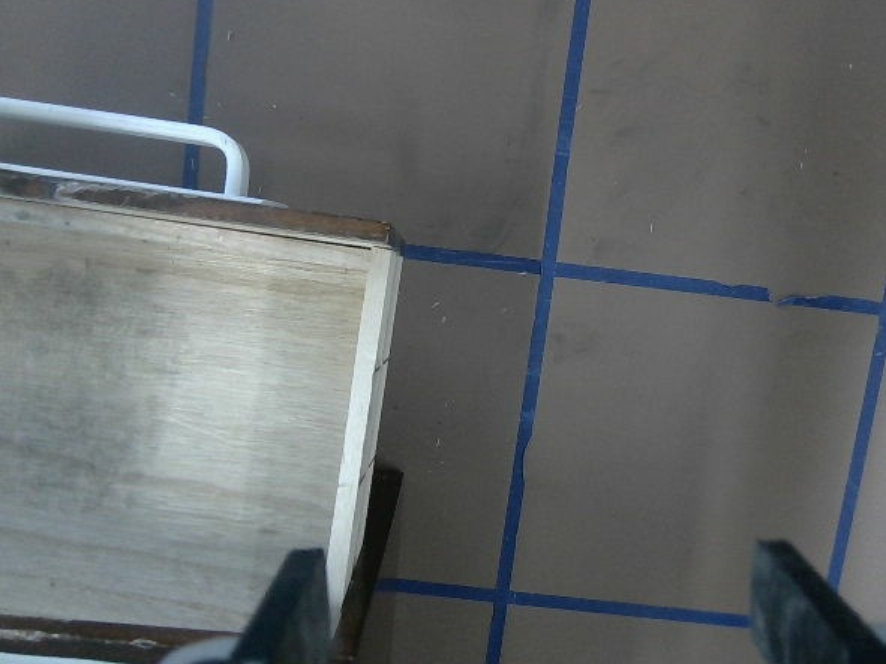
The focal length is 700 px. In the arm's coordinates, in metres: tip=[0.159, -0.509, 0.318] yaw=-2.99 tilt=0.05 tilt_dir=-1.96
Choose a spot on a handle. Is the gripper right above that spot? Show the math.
Handle: at (24, 110)
Going straight down, the gripper lands at: (492, 363)
Gap right in the picture: about -0.214 m
Gap up in the picture: about 0.143 m
Picture right, in the arm's axes = (cos(yaw), sin(yaw)) = (cos(-2.99), sin(-2.99)) = (-0.989, -0.151)
Picture up, in the arm's axes = (-sin(yaw), cos(yaw)) = (0.151, -0.989)
Move = gap right * picture right + gap up * picture up = -0.214 * (-0.989, -0.151) + 0.143 * (0.151, -0.989) = (0.233, -0.109) m
New position = tip + move = (0.159, -0.509) + (0.233, -0.109) = (0.392, -0.618) m
Length of the move = sqrt(0.233^2 + (-0.109)^2) = 0.257 m
Lined up (within 0.02 m)? 0.257 >= 0.02, so no
